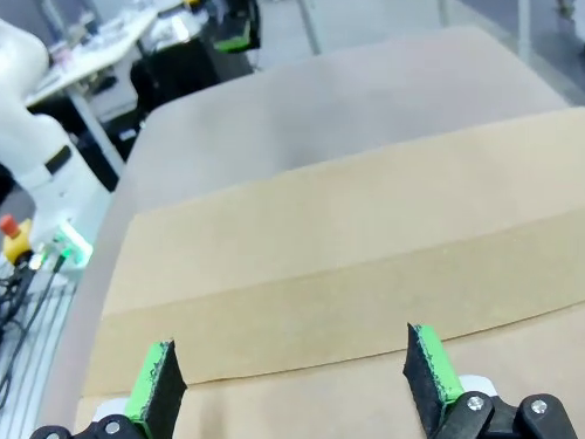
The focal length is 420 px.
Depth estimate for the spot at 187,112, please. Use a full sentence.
In this image, the depth of the spot at 187,112 is roughly 63.8 cm.
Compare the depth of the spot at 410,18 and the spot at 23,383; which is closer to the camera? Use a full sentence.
In the comparison between the spot at 410,18 and the spot at 23,383, the closer to the camera is the spot at 23,383.
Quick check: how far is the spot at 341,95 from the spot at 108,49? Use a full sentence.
The vector from the spot at 341,95 to the spot at 108,49 has a length of 139.2 cm.
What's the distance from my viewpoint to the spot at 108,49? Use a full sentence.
The camera is separated from the spot at 108,49 by 154.0 cm.
